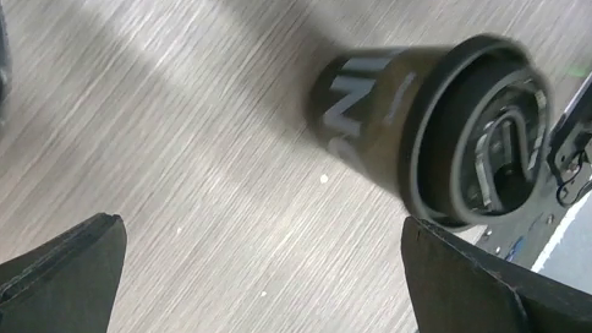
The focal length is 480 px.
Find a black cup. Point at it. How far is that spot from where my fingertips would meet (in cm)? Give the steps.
Where the fingertips would meet: at (261, 224), depth ≈ 14.9 cm
Black cup: at (444, 125), depth ≈ 19.1 cm
Forward = object depth − fingertip depth = 19.1 − 14.9 = 4.2 cm
Right of the fingertips ≈ 7.2 cm
Down from the fingertips ≈ -3.4 cm
Straight-line distance = √(forward² + right² + down²) = √(4.2² + 7.2² + (-3.4)²) = 9.0 cm
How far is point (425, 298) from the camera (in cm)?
12.8
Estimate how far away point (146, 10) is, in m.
0.213
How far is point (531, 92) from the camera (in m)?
0.203
